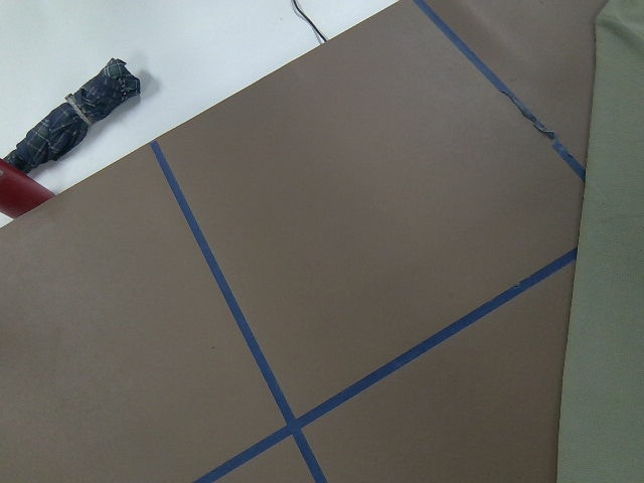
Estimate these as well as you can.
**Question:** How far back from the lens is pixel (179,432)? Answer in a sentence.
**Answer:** In this image, the depth of pixel (179,432) is roughly 0.480 metres.

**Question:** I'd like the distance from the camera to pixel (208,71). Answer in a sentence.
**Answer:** The distance between the lens and pixel (208,71) is 0.774 metres.

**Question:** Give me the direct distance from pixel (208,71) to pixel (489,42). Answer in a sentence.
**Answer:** The estimated distance from pixel (489,42) to pixel (208,71) is 0.441 metres.

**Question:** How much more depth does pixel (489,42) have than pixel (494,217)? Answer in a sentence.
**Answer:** The difference in camera distance, pixel (489,42) minus pixel (494,217), is 0.078 metres.

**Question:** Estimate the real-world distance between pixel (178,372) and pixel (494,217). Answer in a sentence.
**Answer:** Measured in 3D, the distance from pixel (178,372) to pixel (494,217) is 0.380 metres.

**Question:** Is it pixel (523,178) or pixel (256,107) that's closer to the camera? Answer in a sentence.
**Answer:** Weighing pixel (523,178) against pixel (256,107) for camera distance, the nearer is pixel (523,178).

